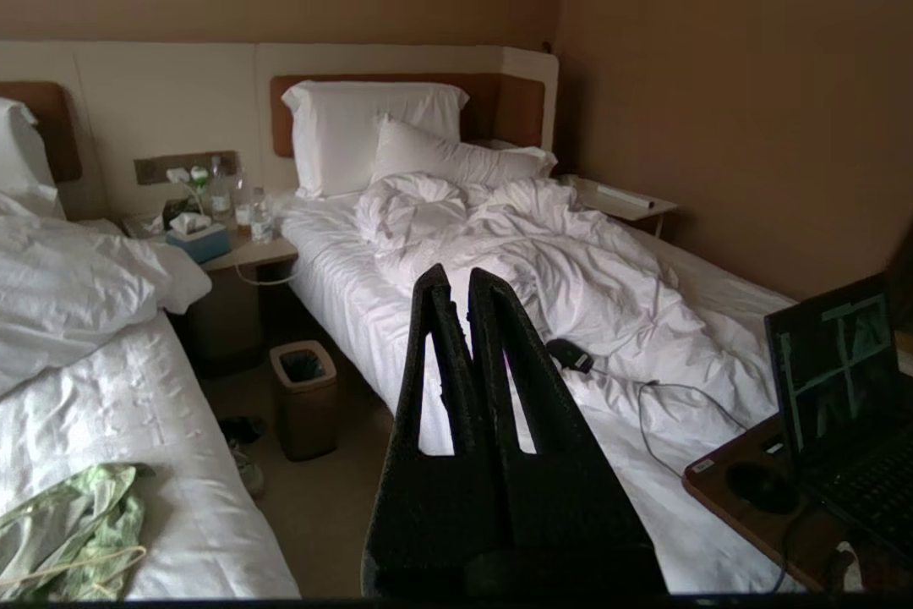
If you measured the small brown wastebasket with a tape, what would you get along its longest side? Report lengths in feet. Number only. Answer: 1.3
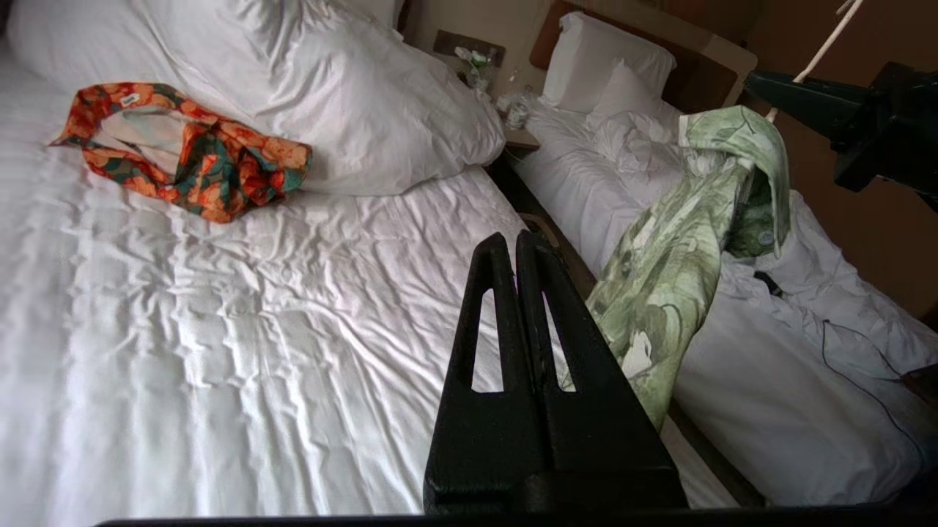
If you measured the orange patterned garment with a tape, what would you get along its longest side? Report lengths in feet. Number only. Answer: 1.4
